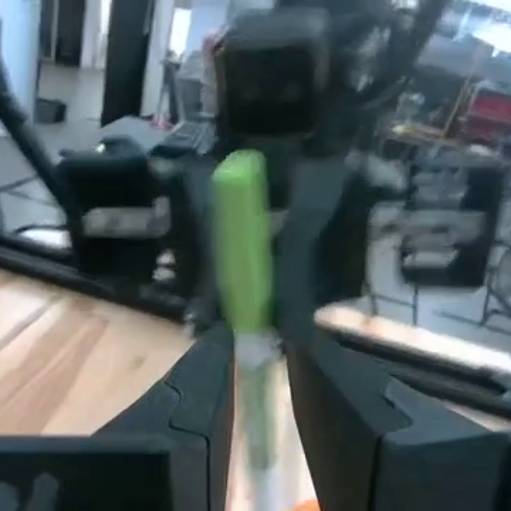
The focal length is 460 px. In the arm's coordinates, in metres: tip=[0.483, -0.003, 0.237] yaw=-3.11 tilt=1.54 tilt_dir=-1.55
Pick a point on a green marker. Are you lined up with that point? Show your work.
Green marker: at (237, 182)
Where the gripper would land if lowered vertically: below the image
Offset right in the image ≈ -0.013 m
Offset up in the image ≈ 0.017 m
Image right, in the arm's axes = (cos(yaw), sin(yaw)) = (cos(-3.11), sin(-3.11)) = (-1.000, -0.032)
Image up, in the arm's axes = (-sin(yaw), cos(yaw)) = (0.032, -1.000)
Move = offset right * image right + offset up * image up = -0.013 * (-1.000, -0.032) + 0.017 * (0.032, -1.000) = (0.014, -0.017) m
Goal = tip + move = (0.483, -0.003) + (0.014, -0.017) = (0.497, -0.020) m
Distance to move = sqrt(0.014^2 + (-0.017)^2) = 0.022 m
Lined up (within 0.02 m)? 0.022 >= 0.02, so no
